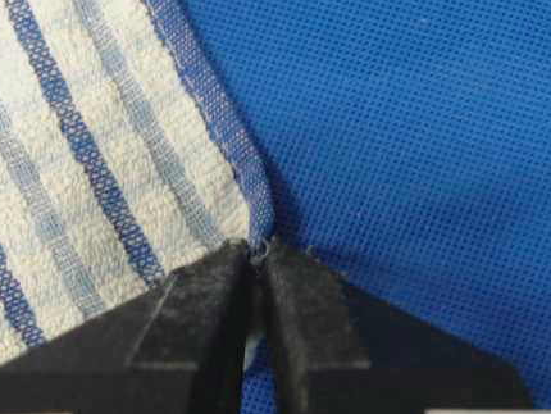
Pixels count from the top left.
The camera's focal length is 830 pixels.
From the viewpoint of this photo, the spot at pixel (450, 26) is 0.158 m away.
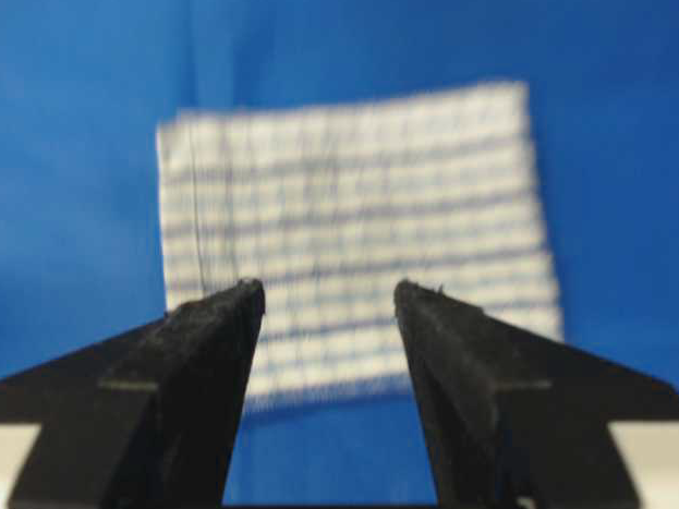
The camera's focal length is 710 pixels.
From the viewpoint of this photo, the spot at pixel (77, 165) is 0.357 m away.
